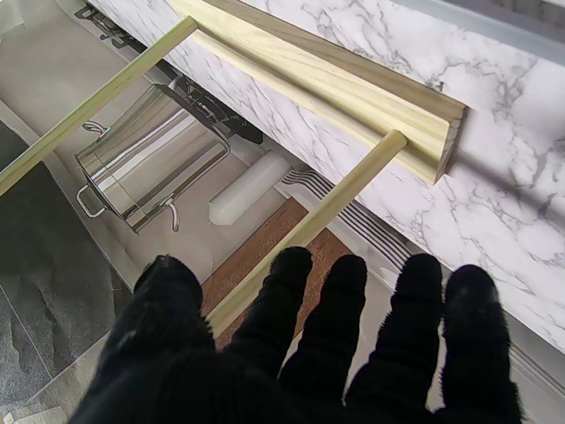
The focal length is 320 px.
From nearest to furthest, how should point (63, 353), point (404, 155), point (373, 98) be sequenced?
1. point (373, 98)
2. point (404, 155)
3. point (63, 353)

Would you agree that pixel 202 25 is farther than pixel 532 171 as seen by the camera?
Yes

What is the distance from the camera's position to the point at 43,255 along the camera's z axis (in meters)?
0.58

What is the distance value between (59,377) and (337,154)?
1.759 feet

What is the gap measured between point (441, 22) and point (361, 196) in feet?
0.99

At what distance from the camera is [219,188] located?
0.57 metres

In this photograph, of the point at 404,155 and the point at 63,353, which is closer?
the point at 404,155

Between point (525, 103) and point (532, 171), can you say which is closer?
point (525, 103)

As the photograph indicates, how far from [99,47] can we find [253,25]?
67.1cm

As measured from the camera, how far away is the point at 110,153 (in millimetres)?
676

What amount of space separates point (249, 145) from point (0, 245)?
503 millimetres

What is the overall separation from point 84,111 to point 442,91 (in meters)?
0.34

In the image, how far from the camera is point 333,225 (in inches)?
19.66

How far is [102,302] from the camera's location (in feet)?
1.72

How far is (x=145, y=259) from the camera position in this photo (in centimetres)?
53.8

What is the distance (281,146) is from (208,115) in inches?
7.45

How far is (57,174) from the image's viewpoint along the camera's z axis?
2.204ft

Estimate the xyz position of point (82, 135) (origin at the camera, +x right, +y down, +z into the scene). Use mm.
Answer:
(-435, -166, 719)

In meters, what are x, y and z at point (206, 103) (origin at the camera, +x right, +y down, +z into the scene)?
(-0.154, -0.218, 0.668)

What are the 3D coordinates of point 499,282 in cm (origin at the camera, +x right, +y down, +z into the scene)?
(23.2, 7.5, 33.1)

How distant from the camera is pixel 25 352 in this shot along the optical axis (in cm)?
51.9

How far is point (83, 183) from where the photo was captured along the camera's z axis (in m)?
0.65

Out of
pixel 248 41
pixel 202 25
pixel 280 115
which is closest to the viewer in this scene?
pixel 248 41
